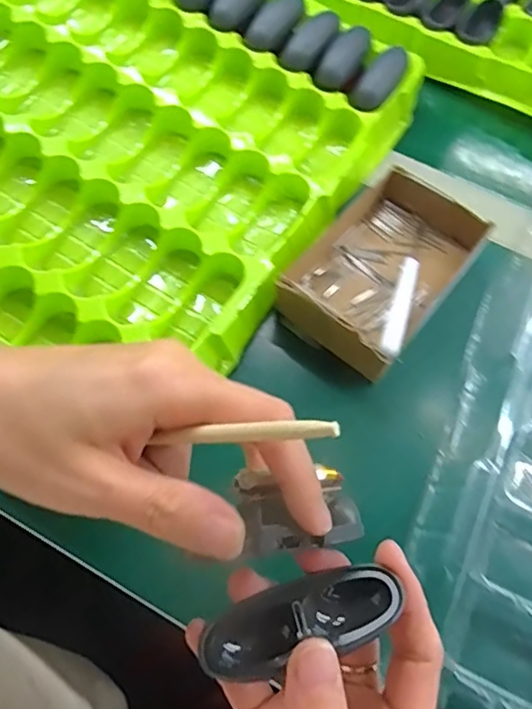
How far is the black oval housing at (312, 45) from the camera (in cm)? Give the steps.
Endpoints: (329, 11), (289, 70)
Physical span: about 5.4 cm
Apparent span = sqrt((329 - 289)^2 + (70 - 11)^2) = 71 px
Focal length: about 540 px
Depth = focal length * physical span / apparent span = 540 * 5.4 / 71 = 41.1 cm
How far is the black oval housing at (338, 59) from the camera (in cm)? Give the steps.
Endpoints: (359, 26), (327, 91)
Physical span: about 5.4 cm
Apparent span = sqrt((359 - 327)^2 + (91 - 26)^2) = 72 px
Depth = focal length * physical span / apparent span = 540 * 5.4 / 72 = 40.5 cm
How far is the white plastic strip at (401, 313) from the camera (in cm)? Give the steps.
Endpoints: (412, 256), (387, 358)
Physical span: about 6.1 cm
Apparent span = sqrt((412 - 387)^2 + (358 - 256)^2) = 105 px
Depth = focal length * physical span / apparent span = 540 * 6.1 / 105 = 31.4 cm
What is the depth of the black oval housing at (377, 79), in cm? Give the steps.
Endpoints: (403, 49), (356, 109)
Physical span: about 5.6 cm
Apparent span = sqrt((403 - 356)^2 + (109 - 49)^2) = 76 px
Depth = focal length * physical span / apparent span = 540 * 5.6 / 76 = 39.8 cm
